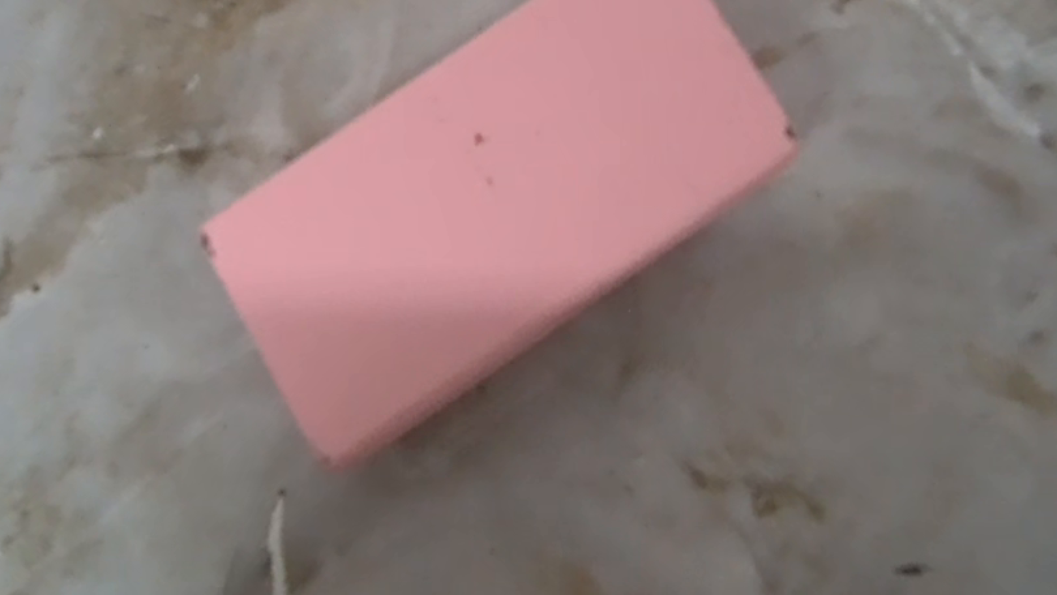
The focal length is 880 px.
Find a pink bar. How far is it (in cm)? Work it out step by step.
Pixel: (560, 153)
Endpoints: (262, 356), (732, 35)
Apparent size = sqrt((732 - 262)^2 + (356 - 35)^2) = 569 px
Real size: about 5.9 cm
Depth = focal length * real size / apparent size = 880 * 5.9 / 569 = 9.1 cm
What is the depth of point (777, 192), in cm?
10.6
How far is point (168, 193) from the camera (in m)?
0.112
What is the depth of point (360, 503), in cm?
10.5
